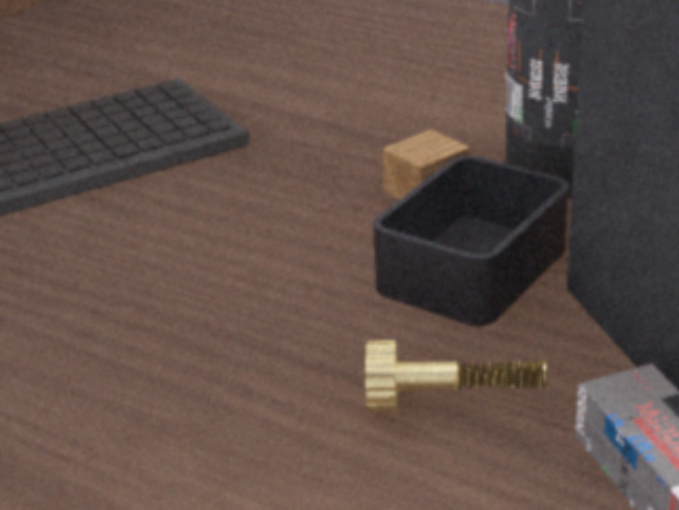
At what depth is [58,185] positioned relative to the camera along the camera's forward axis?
0.861m

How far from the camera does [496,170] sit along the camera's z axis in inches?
30.60

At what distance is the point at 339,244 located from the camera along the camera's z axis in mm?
791

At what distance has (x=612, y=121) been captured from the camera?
0.629m

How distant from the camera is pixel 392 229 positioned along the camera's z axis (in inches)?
28.92

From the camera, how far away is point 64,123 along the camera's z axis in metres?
0.940

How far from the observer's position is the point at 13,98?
3.389 feet

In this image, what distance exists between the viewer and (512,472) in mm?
586

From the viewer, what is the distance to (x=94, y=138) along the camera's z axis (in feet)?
2.999
